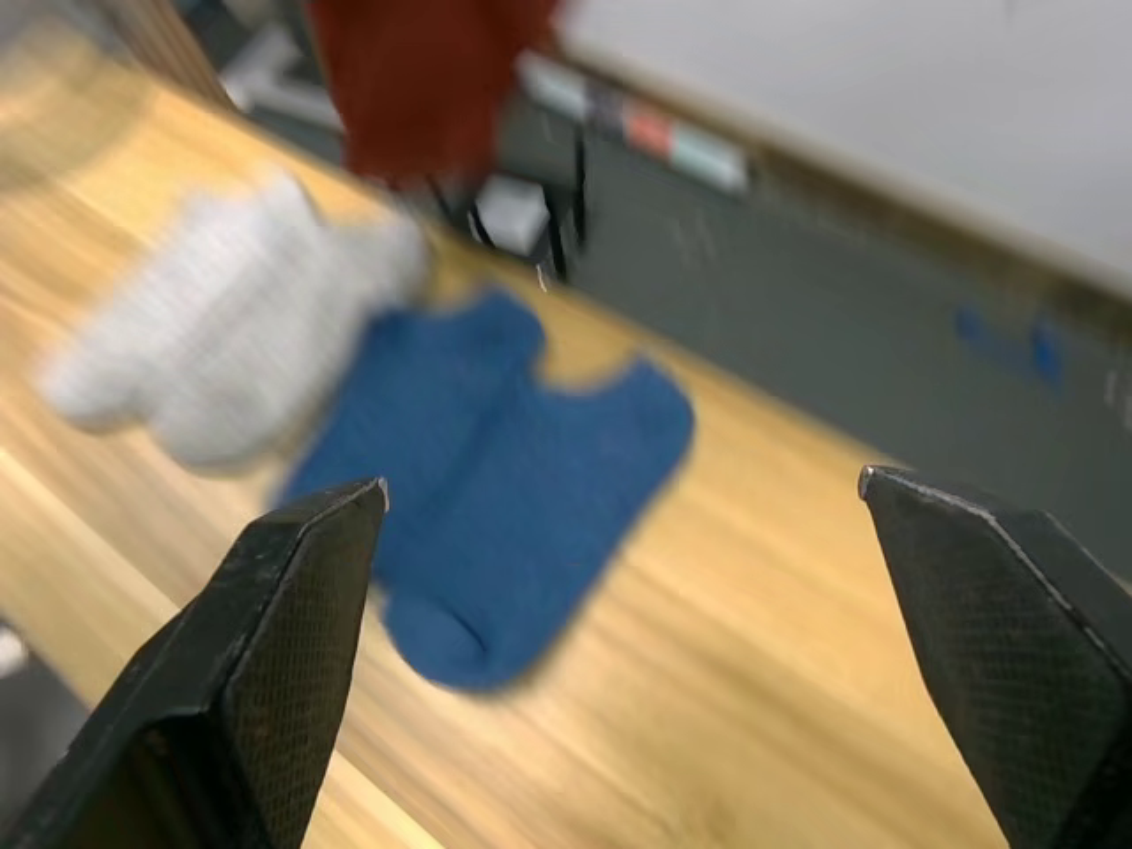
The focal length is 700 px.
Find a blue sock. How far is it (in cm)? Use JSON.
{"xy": [504, 558], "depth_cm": 28.8}
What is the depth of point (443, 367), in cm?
32.8
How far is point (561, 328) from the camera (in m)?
0.343
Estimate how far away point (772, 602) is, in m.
0.280
